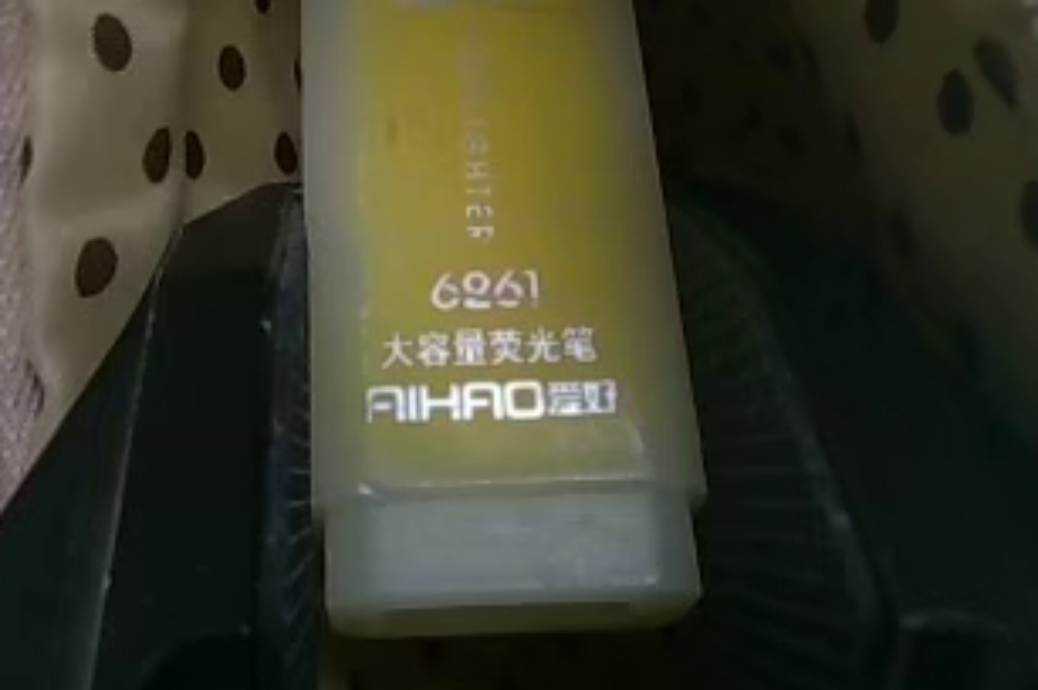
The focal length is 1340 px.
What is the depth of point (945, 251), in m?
0.075
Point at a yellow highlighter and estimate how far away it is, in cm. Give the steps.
Position in the image: (481, 86)
Endpoints: (302, 38), (633, 22)
Span in the image = √((633 - 302)² + (38 - 22)²) = 331 px
Actual span ≈ 2.3 cm
Depth = focal length · actual span / span in the image = 1340 · 2.3 / 331 = 9.3 cm
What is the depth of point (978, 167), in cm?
6.8
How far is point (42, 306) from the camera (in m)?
0.082
